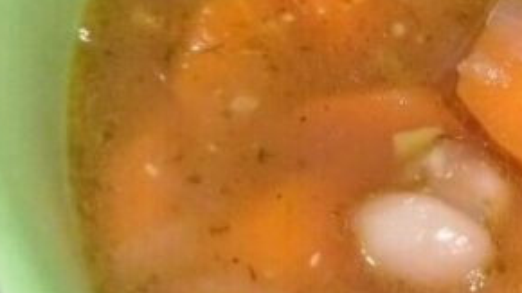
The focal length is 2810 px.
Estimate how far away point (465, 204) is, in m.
0.294
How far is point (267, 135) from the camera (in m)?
0.299
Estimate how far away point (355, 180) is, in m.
0.297
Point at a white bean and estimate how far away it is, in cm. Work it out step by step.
Location: (422, 239)
Endpoints: (351, 218), (490, 261)
Size in pixels = √((490 - 351)² + (261 - 218)²) = 145 px
Physical size ≈ 1.5 cm
Distance = focal length × physical size / size in pixels = 2810 × 1.5 / 145 = 29.1 cm
